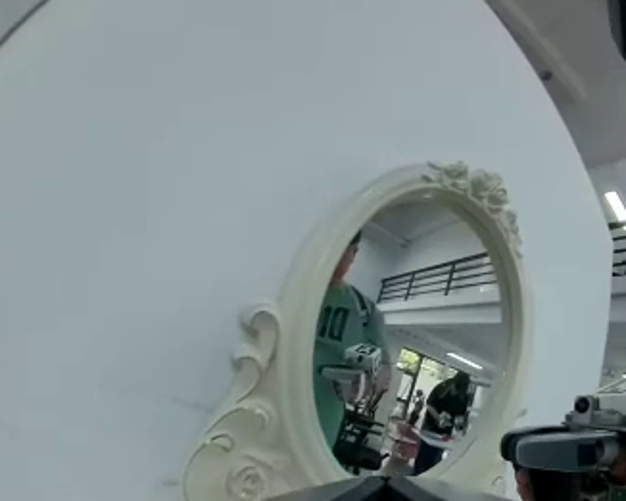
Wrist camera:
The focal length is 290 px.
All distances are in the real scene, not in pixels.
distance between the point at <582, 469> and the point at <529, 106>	105.3 cm
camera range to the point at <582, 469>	12.0 cm
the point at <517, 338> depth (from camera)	50.0 cm
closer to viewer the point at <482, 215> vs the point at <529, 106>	The point at <482, 215>
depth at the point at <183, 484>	29.1 cm
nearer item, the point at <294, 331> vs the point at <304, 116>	The point at <294, 331>
